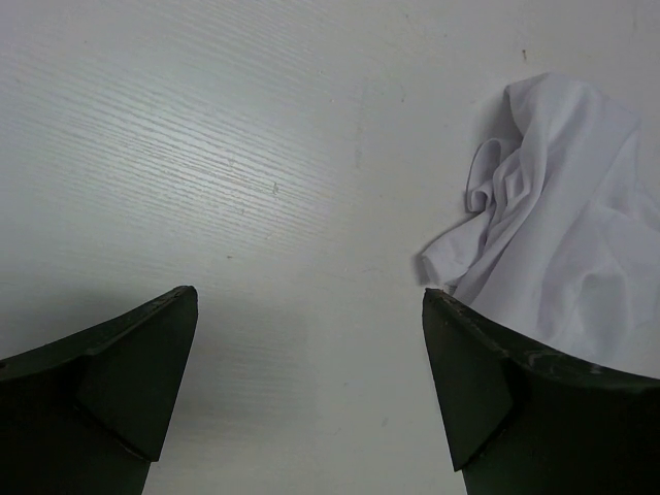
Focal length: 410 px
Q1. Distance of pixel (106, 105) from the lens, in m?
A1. I'd say 0.215 m.

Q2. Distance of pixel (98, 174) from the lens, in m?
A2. I'd say 0.215 m.

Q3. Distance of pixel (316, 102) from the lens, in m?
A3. I'd say 0.266 m.

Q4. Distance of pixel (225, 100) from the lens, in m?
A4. I'd say 0.241 m.

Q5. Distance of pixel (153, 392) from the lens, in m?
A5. I'd say 0.113 m.

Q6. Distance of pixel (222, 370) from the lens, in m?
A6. I'd say 0.250 m.

